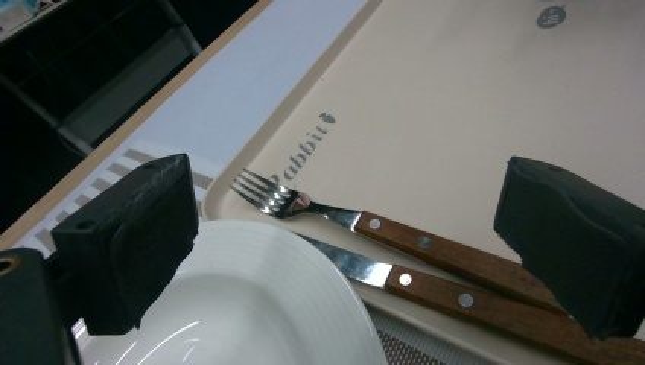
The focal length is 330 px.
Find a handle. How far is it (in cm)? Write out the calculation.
Location: (549, 330)
Edge pixels: (511, 333), (521, 303)
Apparent size = sqrt((521 - 511)**2 + (333 - 303)**2) = 32 px
Physical size ~ 1.3 cm
Distance from the camera = focal length * physical size / apparent size = 330 * 1.3 / 32 = 13.4 cm
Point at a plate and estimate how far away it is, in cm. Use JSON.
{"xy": [259, 304], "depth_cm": 16.7}
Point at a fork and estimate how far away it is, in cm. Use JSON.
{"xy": [280, 201], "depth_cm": 23.2}
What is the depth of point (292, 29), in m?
0.432
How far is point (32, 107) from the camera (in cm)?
130.4
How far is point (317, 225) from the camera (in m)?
0.207
